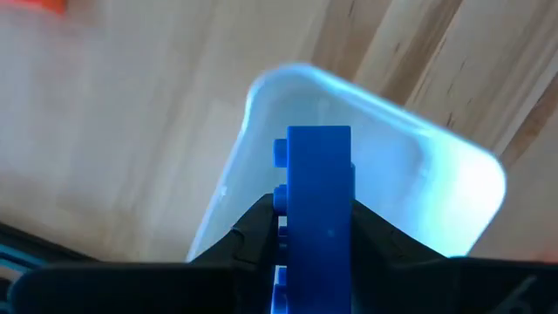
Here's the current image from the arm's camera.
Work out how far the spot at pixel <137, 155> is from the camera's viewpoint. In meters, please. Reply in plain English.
Along the camera's viewing axis, the spot at pixel <137, 155> is 0.224 m out.
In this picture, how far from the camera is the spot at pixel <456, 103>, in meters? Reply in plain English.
Along the camera's viewing axis, the spot at pixel <456, 103> is 0.209 m out.
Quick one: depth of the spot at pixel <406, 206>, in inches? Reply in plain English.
From where the picture was taken, the spot at pixel <406, 206> is about 8.9 in away.
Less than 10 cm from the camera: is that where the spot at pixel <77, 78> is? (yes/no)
No.
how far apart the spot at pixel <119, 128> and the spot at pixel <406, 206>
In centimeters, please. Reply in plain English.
The straight-line distance between the spot at pixel <119, 128> and the spot at pixel <406, 206> is 23.6 cm.
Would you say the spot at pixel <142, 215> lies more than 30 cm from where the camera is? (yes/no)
No.
